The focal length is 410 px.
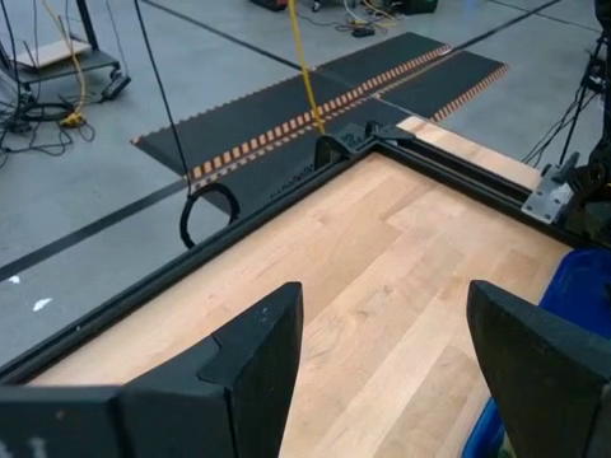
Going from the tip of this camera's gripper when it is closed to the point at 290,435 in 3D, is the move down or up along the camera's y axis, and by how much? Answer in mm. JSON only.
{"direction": "down", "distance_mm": 175}

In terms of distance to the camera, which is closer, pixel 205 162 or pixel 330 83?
pixel 205 162

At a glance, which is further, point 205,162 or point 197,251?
point 205,162

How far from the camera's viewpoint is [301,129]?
96.26 inches

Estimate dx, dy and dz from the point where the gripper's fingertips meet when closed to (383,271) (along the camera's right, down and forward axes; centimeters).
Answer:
(8.4, 3.7, 43.7)

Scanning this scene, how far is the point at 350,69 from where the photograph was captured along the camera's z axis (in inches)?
122.96

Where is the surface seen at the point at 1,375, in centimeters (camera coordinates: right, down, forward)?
(-28.3, 13.8, 41.3)

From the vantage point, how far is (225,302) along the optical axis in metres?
0.50

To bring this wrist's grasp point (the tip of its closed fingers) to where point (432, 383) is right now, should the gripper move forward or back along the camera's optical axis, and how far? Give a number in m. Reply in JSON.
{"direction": "forward", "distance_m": 0.320}

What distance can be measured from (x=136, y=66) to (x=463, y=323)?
3.08 meters

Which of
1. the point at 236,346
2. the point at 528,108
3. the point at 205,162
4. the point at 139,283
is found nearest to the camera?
the point at 236,346

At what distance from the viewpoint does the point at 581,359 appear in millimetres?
60

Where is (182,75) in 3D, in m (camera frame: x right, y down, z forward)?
(-0.825, -1.041, 2.891)

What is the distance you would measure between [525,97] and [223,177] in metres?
2.36

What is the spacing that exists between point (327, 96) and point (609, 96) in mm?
2387

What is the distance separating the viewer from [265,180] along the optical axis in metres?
2.06

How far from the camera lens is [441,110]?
272.2cm

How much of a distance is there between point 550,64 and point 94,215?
12.321 ft

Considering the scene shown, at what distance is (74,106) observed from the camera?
2.49 m

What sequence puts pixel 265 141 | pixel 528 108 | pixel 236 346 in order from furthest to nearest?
1. pixel 528 108
2. pixel 265 141
3. pixel 236 346

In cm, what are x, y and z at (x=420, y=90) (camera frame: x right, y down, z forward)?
(83.9, -100.4, 292.5)

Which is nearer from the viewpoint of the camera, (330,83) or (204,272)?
(204,272)

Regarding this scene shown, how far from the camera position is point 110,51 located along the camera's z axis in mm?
3079

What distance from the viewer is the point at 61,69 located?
2571 mm

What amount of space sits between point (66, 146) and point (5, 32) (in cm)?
120.4

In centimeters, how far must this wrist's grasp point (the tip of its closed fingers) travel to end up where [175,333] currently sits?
40.6

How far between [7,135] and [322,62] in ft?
6.79
